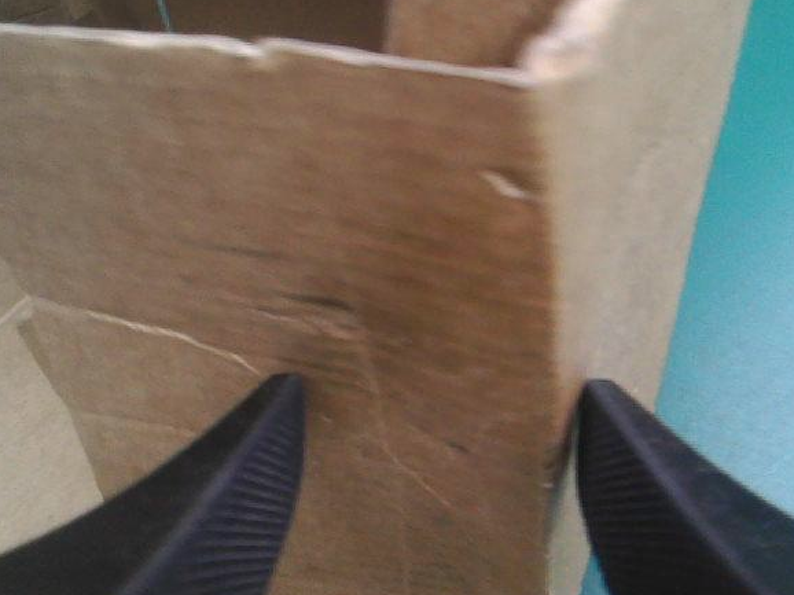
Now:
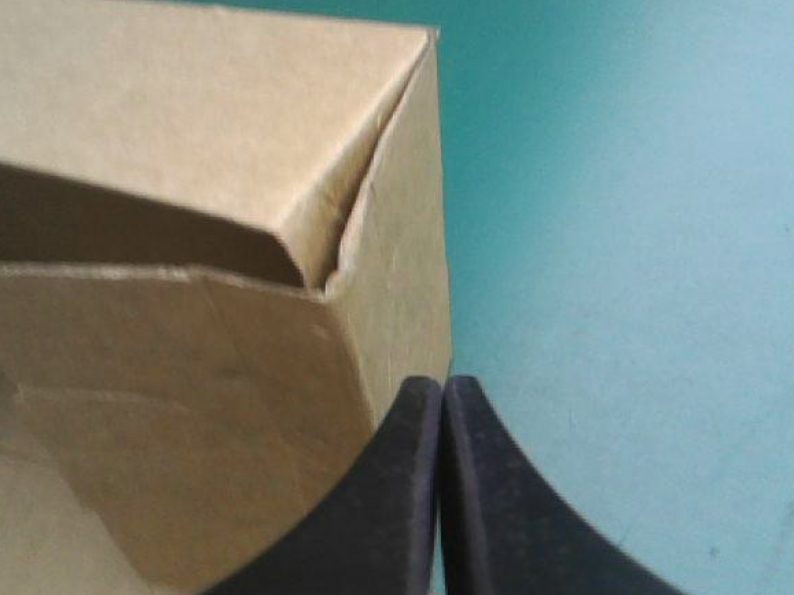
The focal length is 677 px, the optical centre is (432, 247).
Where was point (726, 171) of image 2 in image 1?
out of view
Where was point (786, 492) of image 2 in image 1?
out of view
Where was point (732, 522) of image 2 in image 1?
out of view
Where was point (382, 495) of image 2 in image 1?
on the gripper
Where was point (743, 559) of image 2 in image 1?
out of view
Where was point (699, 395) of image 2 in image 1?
out of view
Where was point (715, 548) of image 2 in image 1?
out of view
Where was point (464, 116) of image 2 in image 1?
[768, 82]
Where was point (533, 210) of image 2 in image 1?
out of view
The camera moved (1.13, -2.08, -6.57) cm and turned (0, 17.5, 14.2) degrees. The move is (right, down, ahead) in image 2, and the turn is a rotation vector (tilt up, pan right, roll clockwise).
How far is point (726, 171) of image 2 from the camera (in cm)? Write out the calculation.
Match in image 1: out of view, so can't triangulate
Depth: about 38.4 cm
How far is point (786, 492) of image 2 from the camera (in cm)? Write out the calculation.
Match in image 1: out of view, so can't triangulate
Depth: about 29.3 cm
